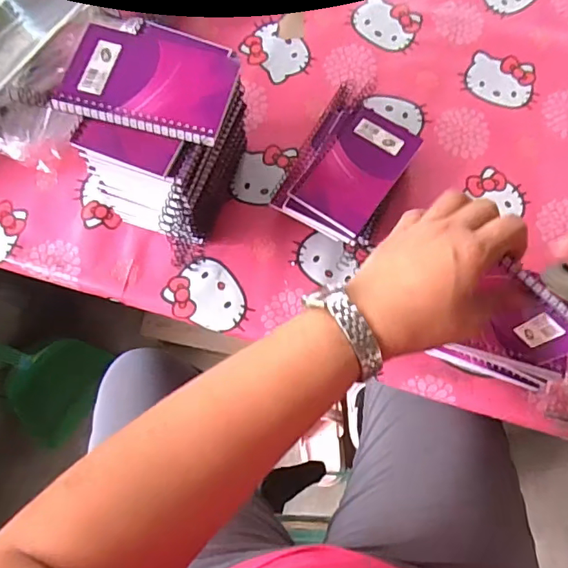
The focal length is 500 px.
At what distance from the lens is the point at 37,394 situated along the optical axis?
3.819ft

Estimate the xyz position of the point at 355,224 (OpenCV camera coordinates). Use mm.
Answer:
(70, -58, 490)

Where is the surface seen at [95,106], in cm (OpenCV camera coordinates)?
(-14.7, -13.8, 39.2)

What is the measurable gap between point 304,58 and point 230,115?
0.19 metres

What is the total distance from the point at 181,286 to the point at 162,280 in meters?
0.02

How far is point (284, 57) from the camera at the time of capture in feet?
1.96

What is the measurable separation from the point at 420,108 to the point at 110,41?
340 millimetres

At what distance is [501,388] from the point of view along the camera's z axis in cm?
47.8

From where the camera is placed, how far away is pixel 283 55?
1.960ft

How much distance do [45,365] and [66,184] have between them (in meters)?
0.77

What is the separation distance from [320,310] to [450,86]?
418mm

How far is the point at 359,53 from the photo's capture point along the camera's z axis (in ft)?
1.97

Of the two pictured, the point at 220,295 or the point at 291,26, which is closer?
the point at 220,295

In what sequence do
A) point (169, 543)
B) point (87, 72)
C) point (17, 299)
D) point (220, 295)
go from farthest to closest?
point (17, 299) → point (220, 295) → point (87, 72) → point (169, 543)

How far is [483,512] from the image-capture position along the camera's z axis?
48.9 cm

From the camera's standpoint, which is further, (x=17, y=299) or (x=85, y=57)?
(x=17, y=299)

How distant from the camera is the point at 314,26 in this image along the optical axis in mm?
609

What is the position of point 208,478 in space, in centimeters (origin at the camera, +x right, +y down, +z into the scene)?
(-3.8, 9.9, 25.4)

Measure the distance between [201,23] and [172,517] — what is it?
0.56 metres

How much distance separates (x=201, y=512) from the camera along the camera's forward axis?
0.26m

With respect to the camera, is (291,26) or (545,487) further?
(545,487)

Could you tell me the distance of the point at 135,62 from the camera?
0.41 meters

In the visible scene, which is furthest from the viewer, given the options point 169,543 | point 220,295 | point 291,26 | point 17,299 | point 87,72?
point 17,299
